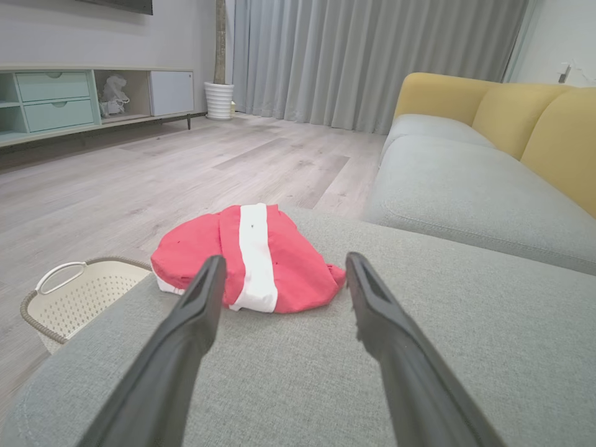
How much distance separates the camera from the spot at pixel column 417, row 99? Answer in metres. Return JSON.
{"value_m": 2.68}

What's the camera depth reading for the spot at pixel column 13, row 155? Answer in metres. Return JSON.
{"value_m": 1.71}

distance camera the spot at pixel column 113, row 109
Answer in metres. Return JSON.
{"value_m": 2.17}

Which of the spot at pixel column 89, row 199 or the spot at pixel column 65, row 370 is the shorter distance from the camera? Return JSON.
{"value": "spot at pixel column 65, row 370"}

